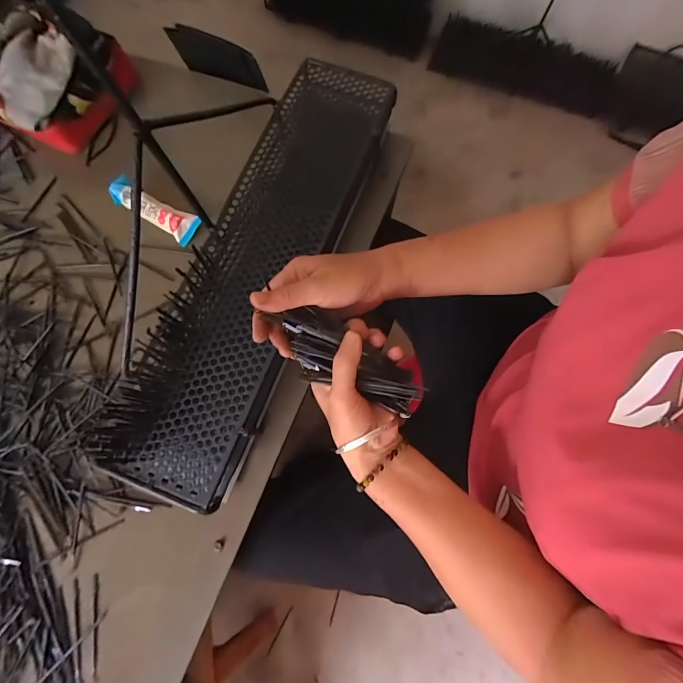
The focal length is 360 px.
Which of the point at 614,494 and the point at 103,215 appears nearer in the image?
the point at 614,494

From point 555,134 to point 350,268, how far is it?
1.320 m

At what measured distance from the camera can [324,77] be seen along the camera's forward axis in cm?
52.0

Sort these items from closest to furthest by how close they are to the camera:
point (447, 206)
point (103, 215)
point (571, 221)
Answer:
point (571, 221) → point (103, 215) → point (447, 206)

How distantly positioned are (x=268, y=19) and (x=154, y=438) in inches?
74.24

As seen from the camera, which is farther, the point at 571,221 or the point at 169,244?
the point at 169,244

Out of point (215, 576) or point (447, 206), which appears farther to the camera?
point (447, 206)

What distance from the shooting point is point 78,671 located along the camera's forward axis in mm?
406

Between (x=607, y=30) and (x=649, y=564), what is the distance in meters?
1.682

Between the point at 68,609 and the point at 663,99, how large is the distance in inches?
79.46

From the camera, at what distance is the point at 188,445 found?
0.392m

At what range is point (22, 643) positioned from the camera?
41.2 cm

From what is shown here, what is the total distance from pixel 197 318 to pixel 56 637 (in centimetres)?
40.4

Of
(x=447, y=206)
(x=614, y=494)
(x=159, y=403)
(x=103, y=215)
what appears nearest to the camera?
(x=614, y=494)

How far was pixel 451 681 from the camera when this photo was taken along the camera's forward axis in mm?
841

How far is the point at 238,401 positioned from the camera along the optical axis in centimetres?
40.1

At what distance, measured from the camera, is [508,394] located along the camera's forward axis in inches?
14.25

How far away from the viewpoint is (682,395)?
0.207 metres

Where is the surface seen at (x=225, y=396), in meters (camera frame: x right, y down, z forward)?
(-0.131, 0.062, 0.403)

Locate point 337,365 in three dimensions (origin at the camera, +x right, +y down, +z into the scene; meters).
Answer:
(-0.003, 0.019, 0.291)

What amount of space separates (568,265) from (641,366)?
0.179 m

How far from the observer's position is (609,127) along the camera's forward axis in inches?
51.35

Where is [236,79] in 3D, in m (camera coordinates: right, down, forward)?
(-0.179, -0.446, 0.606)
